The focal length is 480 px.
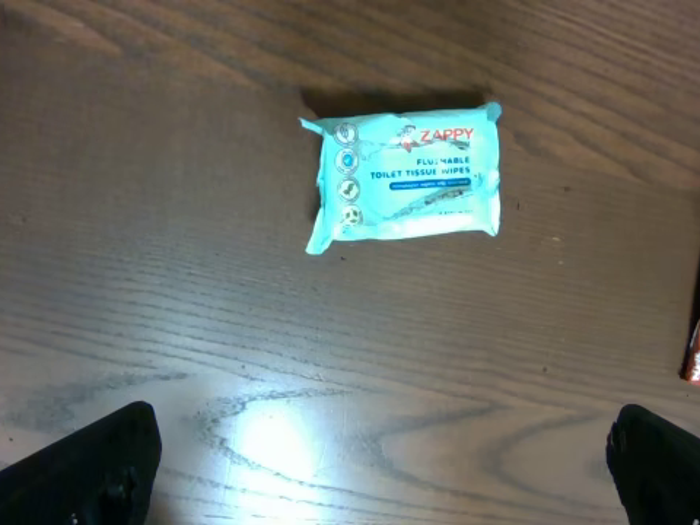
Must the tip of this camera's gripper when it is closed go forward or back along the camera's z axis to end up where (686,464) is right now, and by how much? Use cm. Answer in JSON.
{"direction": "back", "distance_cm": 2.6}

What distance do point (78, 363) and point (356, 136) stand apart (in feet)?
0.706

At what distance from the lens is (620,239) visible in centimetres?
33.6

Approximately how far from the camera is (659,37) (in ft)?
1.030

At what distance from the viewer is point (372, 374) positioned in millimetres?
325

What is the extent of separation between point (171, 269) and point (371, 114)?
0.154 m

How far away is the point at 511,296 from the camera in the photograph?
33.0 centimetres

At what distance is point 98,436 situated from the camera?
0.276ft

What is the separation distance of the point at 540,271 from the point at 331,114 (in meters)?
0.181

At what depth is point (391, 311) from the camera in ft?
1.047

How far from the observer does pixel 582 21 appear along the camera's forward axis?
11.98 inches

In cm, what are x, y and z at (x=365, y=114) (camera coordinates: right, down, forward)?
(1.0, -9.2, 29.4)

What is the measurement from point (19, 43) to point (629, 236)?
1.318 ft

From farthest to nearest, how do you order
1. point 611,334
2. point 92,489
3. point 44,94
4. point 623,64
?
1. point 611,334
2. point 623,64
3. point 44,94
4. point 92,489

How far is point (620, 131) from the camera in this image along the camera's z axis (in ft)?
1.055

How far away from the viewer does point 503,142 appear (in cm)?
31.0

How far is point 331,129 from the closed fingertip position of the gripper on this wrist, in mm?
201

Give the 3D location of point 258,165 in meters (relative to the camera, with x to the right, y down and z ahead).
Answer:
(-0.054, -0.058, 0.290)

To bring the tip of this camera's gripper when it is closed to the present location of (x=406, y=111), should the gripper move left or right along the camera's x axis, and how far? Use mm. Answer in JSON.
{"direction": "right", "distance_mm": 30}

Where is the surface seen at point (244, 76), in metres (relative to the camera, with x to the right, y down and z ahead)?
(-0.061, -0.108, 0.280)

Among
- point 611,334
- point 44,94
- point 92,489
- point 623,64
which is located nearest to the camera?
point 92,489

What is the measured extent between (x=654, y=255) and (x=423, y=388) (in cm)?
20.2

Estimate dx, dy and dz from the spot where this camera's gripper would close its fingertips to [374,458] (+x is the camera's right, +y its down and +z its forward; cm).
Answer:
(1.2, 10.6, 24.1)

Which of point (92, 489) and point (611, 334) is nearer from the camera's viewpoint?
point (92, 489)

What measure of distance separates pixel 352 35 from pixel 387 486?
306mm

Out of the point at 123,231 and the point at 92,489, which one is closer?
the point at 92,489

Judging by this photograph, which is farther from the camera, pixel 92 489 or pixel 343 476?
pixel 343 476
